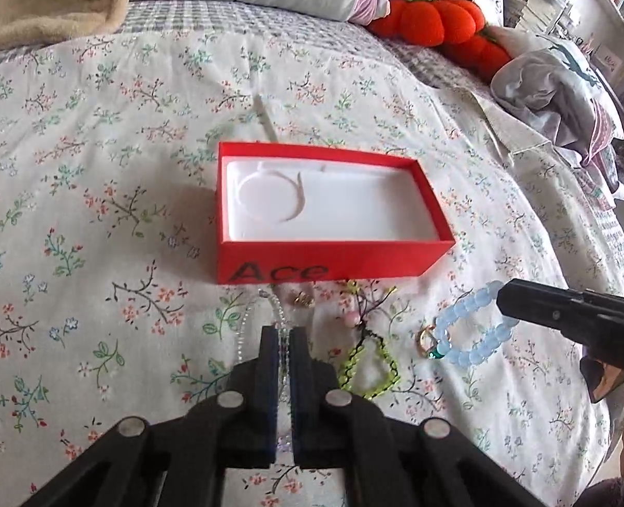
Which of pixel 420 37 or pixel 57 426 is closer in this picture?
pixel 57 426

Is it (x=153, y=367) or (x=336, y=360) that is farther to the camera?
(x=336, y=360)

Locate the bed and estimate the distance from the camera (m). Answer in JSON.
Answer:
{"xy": [37, 190], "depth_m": 0.200}

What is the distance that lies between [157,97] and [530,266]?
0.520 meters

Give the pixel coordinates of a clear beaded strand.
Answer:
(280, 311)

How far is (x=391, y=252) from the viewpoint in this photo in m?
0.225

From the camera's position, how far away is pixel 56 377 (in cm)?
14.3

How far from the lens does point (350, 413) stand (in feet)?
0.237

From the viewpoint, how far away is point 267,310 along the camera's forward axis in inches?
8.84

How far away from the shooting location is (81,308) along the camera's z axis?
170 mm

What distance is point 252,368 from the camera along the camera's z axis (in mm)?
94

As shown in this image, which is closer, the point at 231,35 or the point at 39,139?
the point at 39,139

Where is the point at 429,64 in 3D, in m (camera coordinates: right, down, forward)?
(0.285, -0.439, 0.618)

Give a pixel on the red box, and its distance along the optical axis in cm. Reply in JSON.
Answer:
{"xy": [326, 262], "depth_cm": 21.9}

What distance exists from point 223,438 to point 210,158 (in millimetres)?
256

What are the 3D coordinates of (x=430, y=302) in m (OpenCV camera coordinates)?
(0.105, 0.043, 0.265)

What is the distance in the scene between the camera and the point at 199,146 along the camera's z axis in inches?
11.27

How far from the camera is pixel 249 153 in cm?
23.5

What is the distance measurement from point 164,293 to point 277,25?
1.711 ft

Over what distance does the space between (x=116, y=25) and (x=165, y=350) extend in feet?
1.443
